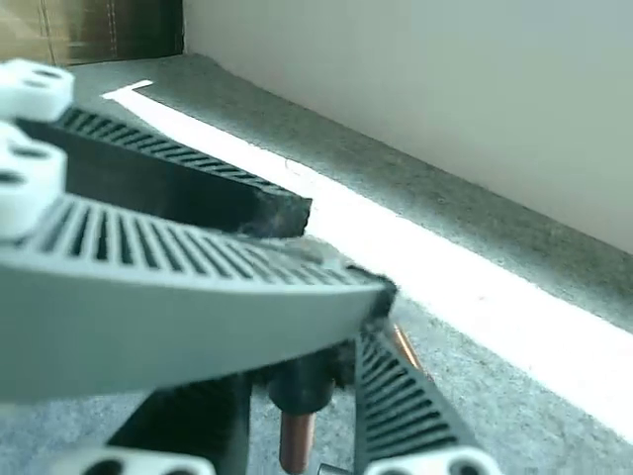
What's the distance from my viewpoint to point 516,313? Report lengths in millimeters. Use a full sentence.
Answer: Measured from the camera, point 516,313 is 326mm away.
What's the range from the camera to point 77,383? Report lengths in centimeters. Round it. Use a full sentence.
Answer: The estimated depth of point 77,383 from the camera is 5cm.
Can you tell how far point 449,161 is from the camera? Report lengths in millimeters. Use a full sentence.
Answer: Relative to the camera, point 449,161 sits at a depth of 504mm.
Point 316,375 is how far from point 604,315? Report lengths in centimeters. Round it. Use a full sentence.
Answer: Measured in 3D, the distance from point 604,315 to point 316,375 is 31cm.
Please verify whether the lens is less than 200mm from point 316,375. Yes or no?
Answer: Yes.
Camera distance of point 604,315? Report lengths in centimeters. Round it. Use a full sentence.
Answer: The range from the camera to point 604,315 is 34cm.
